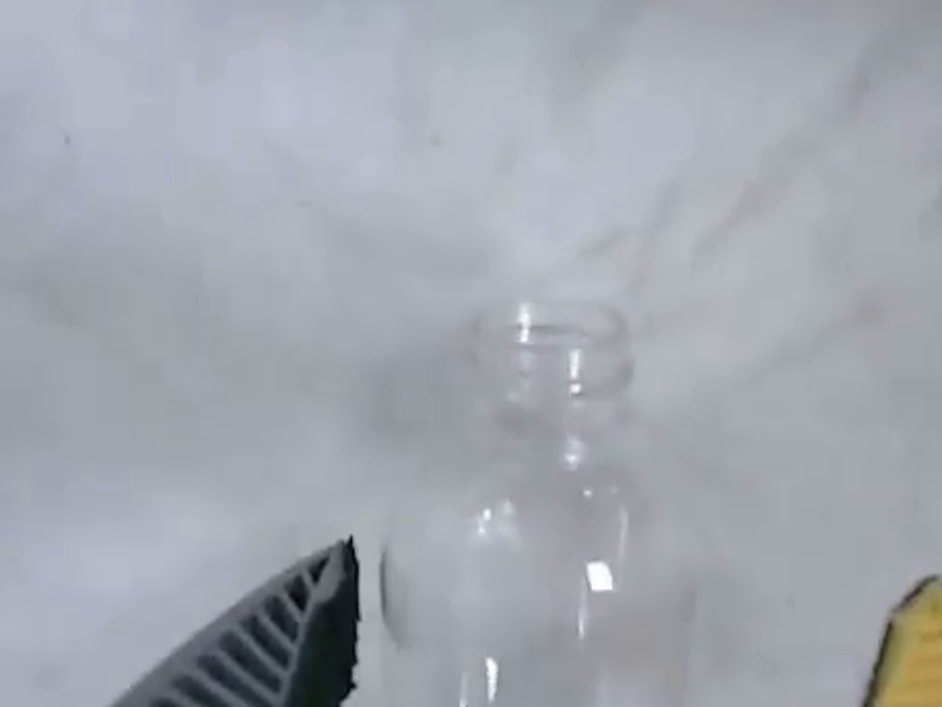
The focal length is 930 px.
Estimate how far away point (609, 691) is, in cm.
14.6
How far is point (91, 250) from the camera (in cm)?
12.7
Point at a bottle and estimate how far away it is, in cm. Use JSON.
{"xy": [539, 590], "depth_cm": 13.9}
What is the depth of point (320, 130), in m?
0.12
